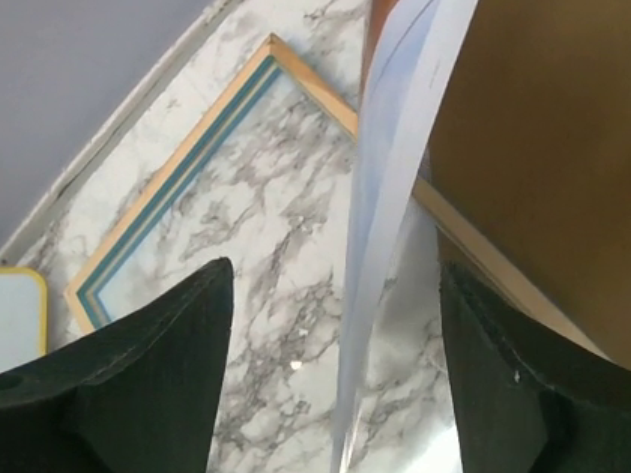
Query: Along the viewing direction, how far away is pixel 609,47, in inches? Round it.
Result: 16 inches
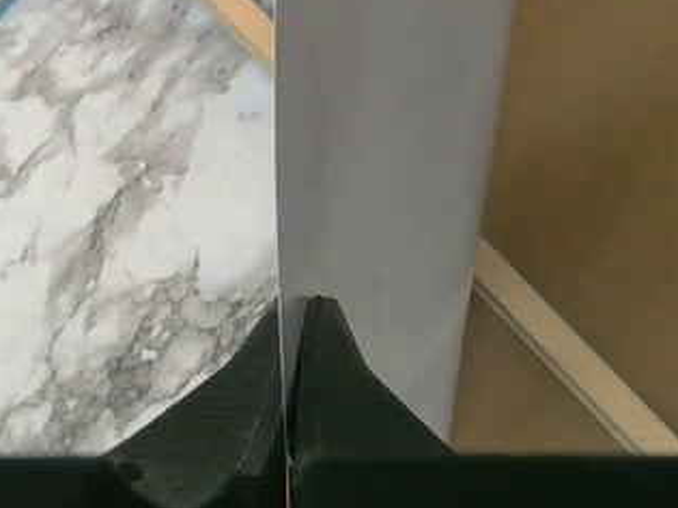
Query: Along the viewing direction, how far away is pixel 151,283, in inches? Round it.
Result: 17 inches
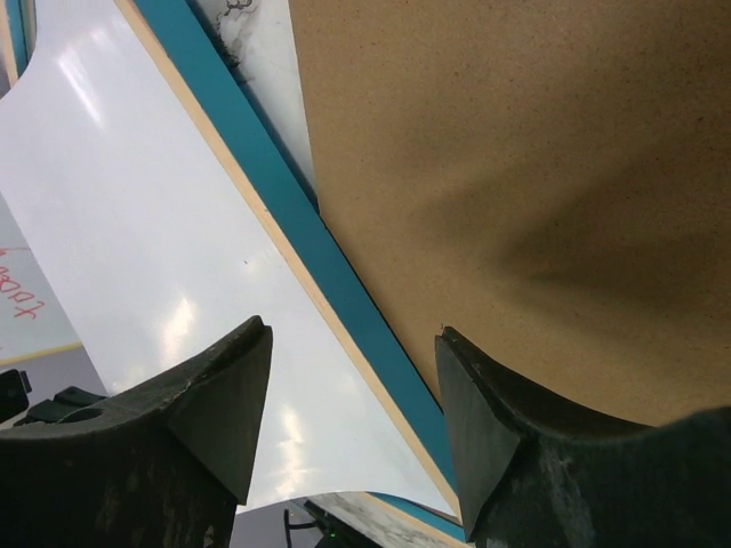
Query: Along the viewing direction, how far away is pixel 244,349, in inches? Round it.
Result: 5 inches
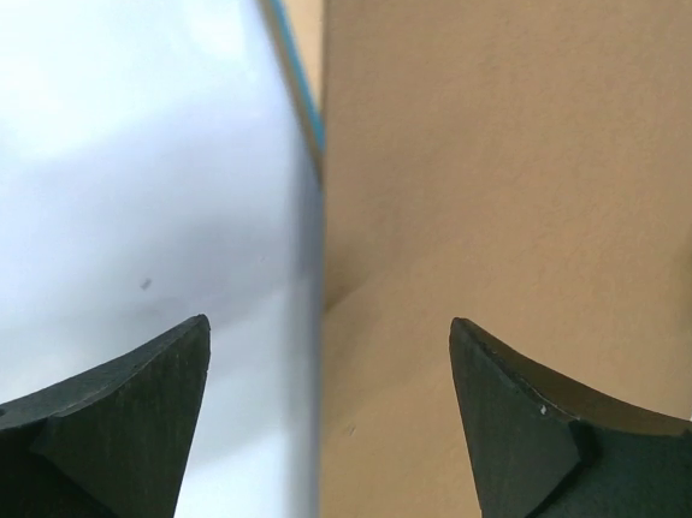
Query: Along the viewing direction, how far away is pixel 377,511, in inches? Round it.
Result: 9 inches
